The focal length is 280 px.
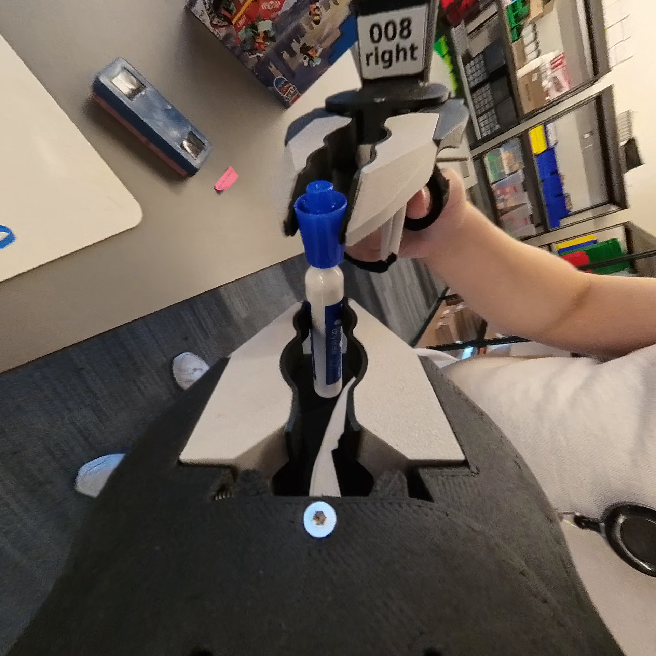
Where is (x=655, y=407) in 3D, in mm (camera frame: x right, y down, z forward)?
(240, 58, 201)

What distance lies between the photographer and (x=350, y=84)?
0.747 meters

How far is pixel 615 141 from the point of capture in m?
2.857

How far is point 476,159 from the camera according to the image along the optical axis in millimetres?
3566

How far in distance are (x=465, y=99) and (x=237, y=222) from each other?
158.86 inches

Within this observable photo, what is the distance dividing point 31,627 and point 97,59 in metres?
0.461

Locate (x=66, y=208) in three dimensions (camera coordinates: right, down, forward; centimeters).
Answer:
(-24.0, -10.9, 25.2)

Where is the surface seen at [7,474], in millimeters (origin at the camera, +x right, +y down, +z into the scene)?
(-780, 355, 670)

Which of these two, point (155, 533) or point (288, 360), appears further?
point (288, 360)

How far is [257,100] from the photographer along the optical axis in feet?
1.534

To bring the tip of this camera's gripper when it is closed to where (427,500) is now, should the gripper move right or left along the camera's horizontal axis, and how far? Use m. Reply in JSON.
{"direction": "right", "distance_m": 0.021}

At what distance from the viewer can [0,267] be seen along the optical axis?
216 millimetres

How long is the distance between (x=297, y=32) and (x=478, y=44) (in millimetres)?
4604

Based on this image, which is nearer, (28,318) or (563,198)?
(28,318)

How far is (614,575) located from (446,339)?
283.5 centimetres

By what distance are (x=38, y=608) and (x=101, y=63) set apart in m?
1.136

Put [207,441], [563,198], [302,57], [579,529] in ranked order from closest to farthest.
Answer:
[207,441]
[579,529]
[302,57]
[563,198]

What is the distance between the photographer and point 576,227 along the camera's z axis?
11.418 ft

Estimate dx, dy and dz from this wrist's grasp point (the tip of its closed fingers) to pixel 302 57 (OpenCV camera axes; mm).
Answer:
(-40, -421, 289)

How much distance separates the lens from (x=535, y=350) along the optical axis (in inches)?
80.85

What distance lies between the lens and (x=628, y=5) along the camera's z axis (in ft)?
8.949

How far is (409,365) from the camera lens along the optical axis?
0.299ft

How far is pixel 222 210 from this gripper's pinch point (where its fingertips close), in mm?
308

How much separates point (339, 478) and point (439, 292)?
11.468 ft

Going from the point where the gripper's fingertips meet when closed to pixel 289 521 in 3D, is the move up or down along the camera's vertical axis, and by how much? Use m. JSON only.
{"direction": "down", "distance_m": 0.050}

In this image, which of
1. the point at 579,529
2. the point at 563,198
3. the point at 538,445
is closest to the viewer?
the point at 579,529

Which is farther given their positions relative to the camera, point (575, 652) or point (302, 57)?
point (302, 57)
